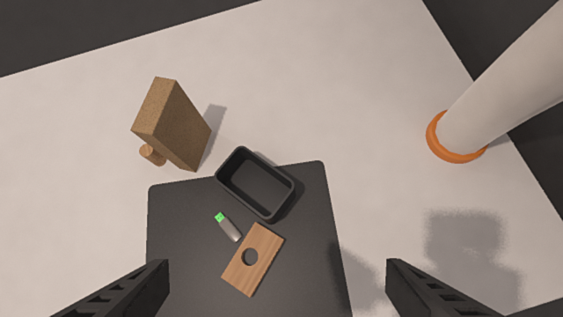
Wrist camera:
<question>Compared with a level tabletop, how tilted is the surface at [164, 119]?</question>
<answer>89°</answer>
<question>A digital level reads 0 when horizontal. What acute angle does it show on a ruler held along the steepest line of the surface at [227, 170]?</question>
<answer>90°</answer>
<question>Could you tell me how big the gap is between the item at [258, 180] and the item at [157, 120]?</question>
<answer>5.4 centimeters</answer>
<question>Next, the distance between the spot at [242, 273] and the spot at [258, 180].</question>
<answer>14.5 centimeters</answer>
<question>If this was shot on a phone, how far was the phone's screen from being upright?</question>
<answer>69°</answer>
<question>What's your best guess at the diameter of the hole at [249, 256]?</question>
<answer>2.6 centimeters</answer>
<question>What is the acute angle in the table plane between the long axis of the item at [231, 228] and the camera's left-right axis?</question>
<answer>47°</answer>
